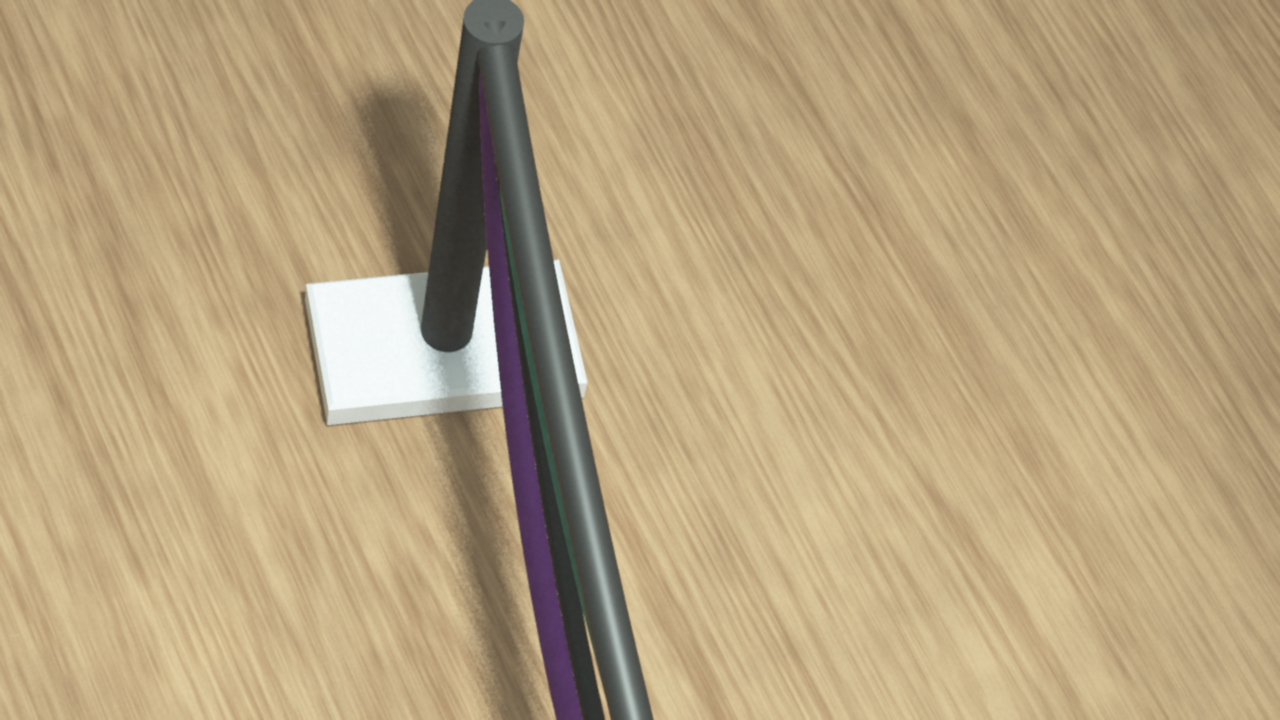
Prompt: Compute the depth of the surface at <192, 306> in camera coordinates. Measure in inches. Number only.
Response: 45.4

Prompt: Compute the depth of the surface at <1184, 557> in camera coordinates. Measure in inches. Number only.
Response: 45.4

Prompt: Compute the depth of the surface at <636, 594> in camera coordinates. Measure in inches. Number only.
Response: 43.8

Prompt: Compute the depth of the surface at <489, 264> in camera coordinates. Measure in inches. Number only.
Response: 40.0

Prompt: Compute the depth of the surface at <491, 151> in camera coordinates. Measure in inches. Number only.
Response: 39.6

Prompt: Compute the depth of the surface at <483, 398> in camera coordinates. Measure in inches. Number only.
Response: 44.8

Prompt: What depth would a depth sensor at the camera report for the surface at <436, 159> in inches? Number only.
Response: 47.5

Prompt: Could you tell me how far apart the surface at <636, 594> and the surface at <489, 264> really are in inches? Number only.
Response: 6.3

